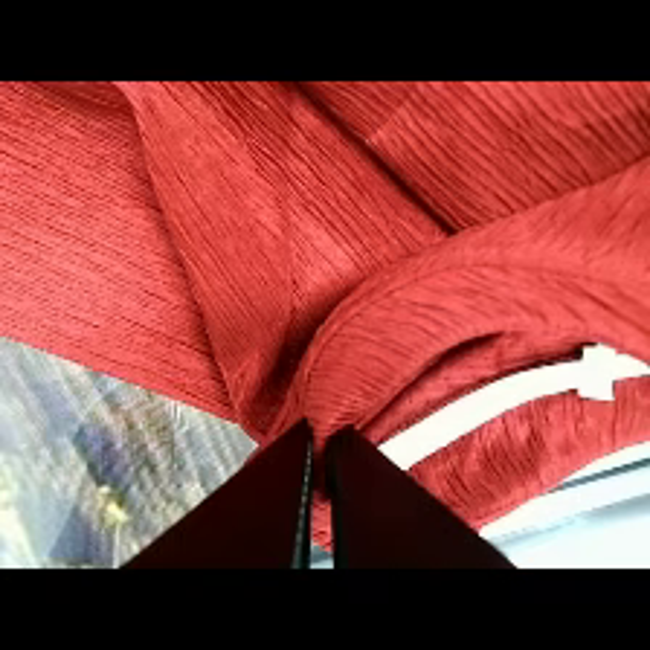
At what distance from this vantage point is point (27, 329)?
201mm

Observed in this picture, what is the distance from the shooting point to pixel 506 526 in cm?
26.4

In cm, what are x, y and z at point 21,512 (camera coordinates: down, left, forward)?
(6.1, 9.7, 23.9)

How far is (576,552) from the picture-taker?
0.271 m

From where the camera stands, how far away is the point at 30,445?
22.9 cm

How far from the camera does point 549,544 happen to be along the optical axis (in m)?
0.268

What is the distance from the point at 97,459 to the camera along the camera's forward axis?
0.234 m

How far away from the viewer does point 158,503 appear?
24.2cm

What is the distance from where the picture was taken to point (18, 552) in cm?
24.5

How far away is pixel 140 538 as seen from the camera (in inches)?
9.71

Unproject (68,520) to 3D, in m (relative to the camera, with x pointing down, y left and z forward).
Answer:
(0.064, 0.082, 0.242)
